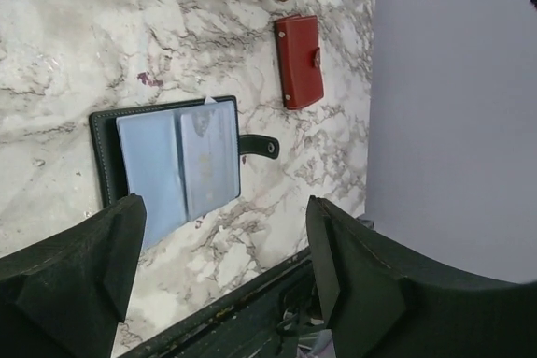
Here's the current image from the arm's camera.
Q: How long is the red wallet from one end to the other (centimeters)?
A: 10.6 cm.
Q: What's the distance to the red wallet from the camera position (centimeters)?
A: 42.1 cm.
